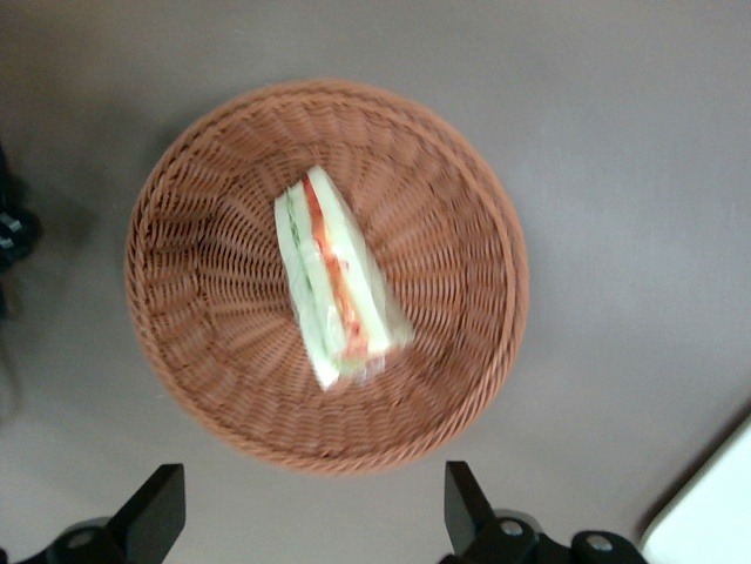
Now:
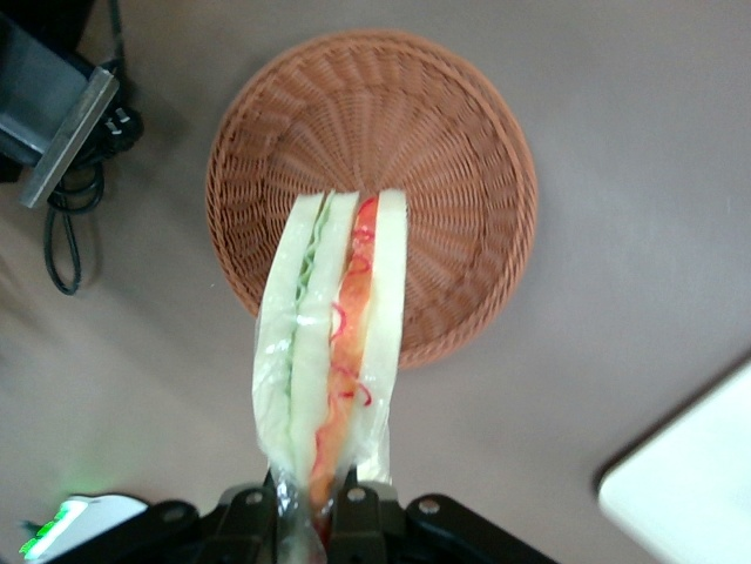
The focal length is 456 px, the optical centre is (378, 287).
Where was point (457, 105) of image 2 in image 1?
[412, 152]
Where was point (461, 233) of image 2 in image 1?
[441, 295]
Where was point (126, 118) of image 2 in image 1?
[15, 222]
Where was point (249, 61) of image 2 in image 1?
[156, 134]
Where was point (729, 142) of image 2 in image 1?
[720, 146]
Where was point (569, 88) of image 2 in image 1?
[535, 112]
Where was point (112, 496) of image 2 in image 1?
out of view
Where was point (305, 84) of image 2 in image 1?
[227, 154]
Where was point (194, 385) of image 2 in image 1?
hidden
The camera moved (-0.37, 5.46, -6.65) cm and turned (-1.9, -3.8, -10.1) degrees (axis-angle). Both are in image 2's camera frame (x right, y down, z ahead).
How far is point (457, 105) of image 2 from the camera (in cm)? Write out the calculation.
Same point in image 1: (412, 152)
Lens distortion: small
With the camera's turn undone = (412, 152) rotated by (1.9, 3.8, 10.1) degrees = (468, 145)
Disparity in y = 145 - 105 = 40 px
Pixels from centre = 145 - 287 = -142 px
Depth = (focal length * move down - pixels from centre * move ahead) / disparity = (456 * 5.46 - (-142) * (-6.65)) / 40 = (2489.76 - 944.3) / 40 = 1545.46 / 40 = 38.6 cm
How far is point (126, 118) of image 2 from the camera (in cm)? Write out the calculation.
Same point in image 1: (15, 222)
Lens distortion: small
With the camera's turn undone = (15, 222) rotated by (1.9, 3.8, 10.1) degrees = (77, 152)
Disparity in x = 77 - 126 = -49 px
Pixels from centre = 77 - 378 = -301 px
Depth = (focal length * move right - pixels from centre * move ahead) / disparity = (456 * (-0.37) - (-301) * (-6.65)) / (-49) = (-168.72 - 2001.65) / (-49) = -2170.37 / (-49) = 44.3 cm
